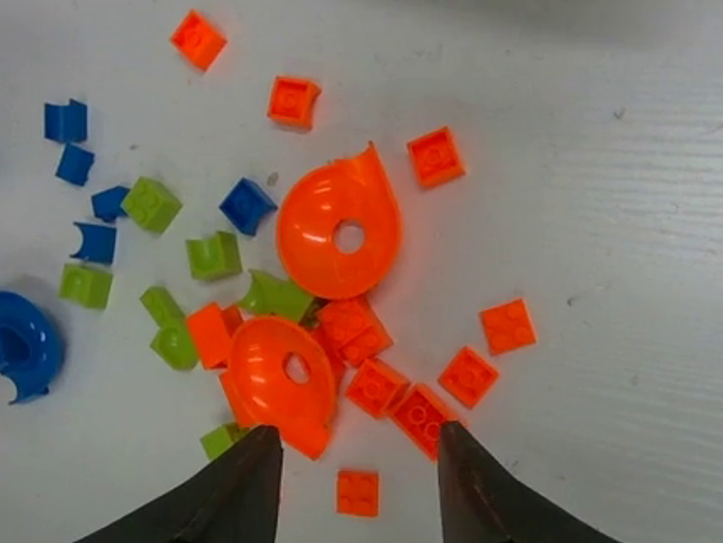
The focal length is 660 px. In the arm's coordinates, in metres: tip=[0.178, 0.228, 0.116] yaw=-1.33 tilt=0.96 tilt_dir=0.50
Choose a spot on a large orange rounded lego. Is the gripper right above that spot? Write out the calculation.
Large orange rounded lego: pixel (347, 191)
Going straight down, the gripper lands at: (458, 413)
Offset right in the picture: about -0.035 m
Offset up in the picture: about 0.079 m
Picture right, in the arm's axes = (cos(yaw), sin(yaw)) = (cos(-1.33), sin(-1.33)) = (0.238, -0.971)
Picture up, in the arm's axes = (-sin(yaw), cos(yaw)) = (0.971, 0.238)
Move = offset right * picture right + offset up * picture up = -0.035 * (0.238, -0.971) + 0.079 * (0.971, 0.238) = (0.068, 0.053) m
New position = tip + move = (0.178, 0.228) + (0.068, 0.053) = (0.246, 0.281) m
Length of the move = sqrt(0.068^2 + 0.053^2) = 0.086 m
Lined up (within 0.02 m)? 0.086 >= 0.02, so no
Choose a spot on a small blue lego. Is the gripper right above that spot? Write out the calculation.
Small blue lego: pixel (246, 205)
Going straight down, the gripper lands at: (458, 413)
Offset right in the picture: about -0.081 m
Offset up in the picture: about 0.081 m
Picture right, in the arm's axes = (cos(yaw), sin(yaw)) = (cos(-1.33), sin(-1.33)) = (0.238, -0.971)
Picture up, in the arm's axes = (-sin(yaw), cos(yaw)) = (0.971, 0.238)
Move = offset right * picture right + offset up * picture up = -0.081 * (0.238, -0.971) + 0.081 * (0.971, 0.238) = (0.059, 0.098) m
New position = tip + move = (0.178, 0.228) + (0.059, 0.098) = (0.237, 0.326) m
Length of the move = sqrt(0.059^2 + 0.098^2) = 0.114 m
Lined up (within 0.02 m)? 0.114 >= 0.02, so no
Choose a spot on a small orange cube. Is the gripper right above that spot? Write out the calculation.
Small orange cube: pixel (435, 161)
Going straight down, the gripper lands at: (458, 413)
Offset right in the picture: about -0.005 m
Offset up in the picture: about 0.089 m
Picture right, in the arm's axes = (cos(yaw), sin(yaw)) = (cos(-1.33), sin(-1.33)) = (0.238, -0.971)
Picture up, in the arm's axes = (-sin(yaw), cos(yaw)) = (0.971, 0.238)
Move = offset right * picture right + offset up * picture up = -0.005 * (0.238, -0.971) + 0.089 * (0.971, 0.238) = (0.085, 0.026) m
New position = tip + move = (0.178, 0.228) + (0.085, 0.026) = (0.263, 0.254) m
Length of the move = sqrt(0.085^2 + 0.026^2) = 0.089 m
Lined up (within 0.02 m)? 0.089 >= 0.02, so no
